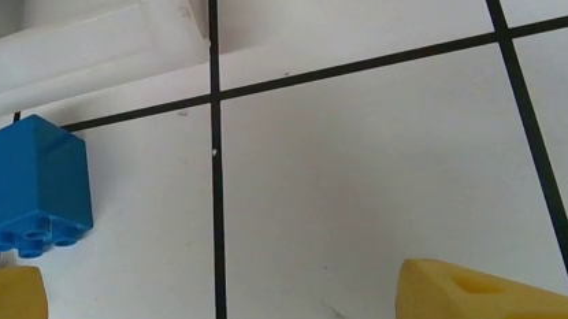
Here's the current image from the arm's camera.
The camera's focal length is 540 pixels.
For the fingers to line up with the tipped blue brick at (29, 184), the hand should shift 64 mm left.
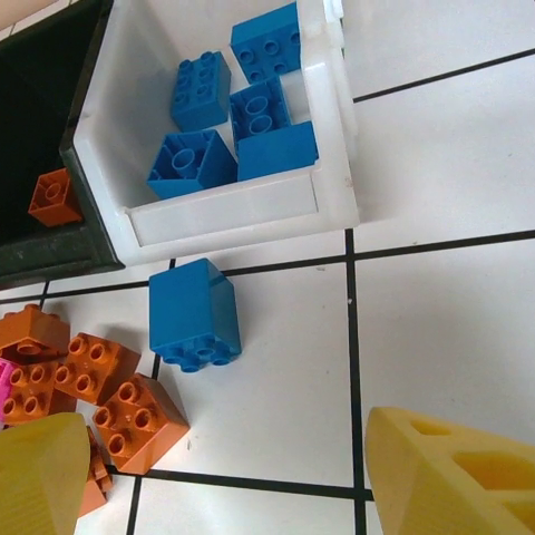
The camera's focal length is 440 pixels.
For the fingers to line up with the lone blue brick, the hand should shift 11 mm left.
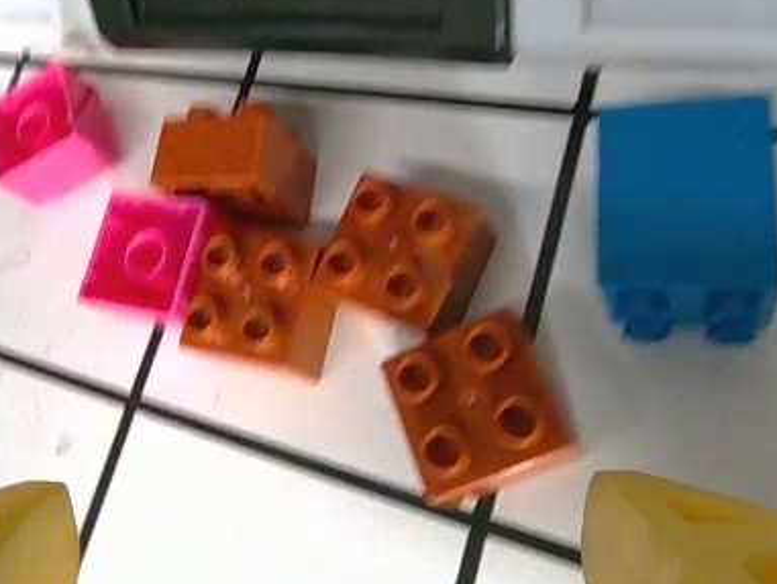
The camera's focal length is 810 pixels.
For the fingers to line up with the blue brick, the hand should shift 69 mm right.
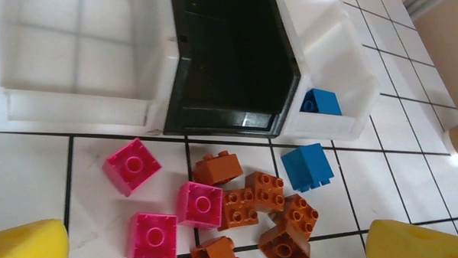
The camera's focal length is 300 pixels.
For the fingers to line up with the loose legos, the hand should shift 62 mm left.
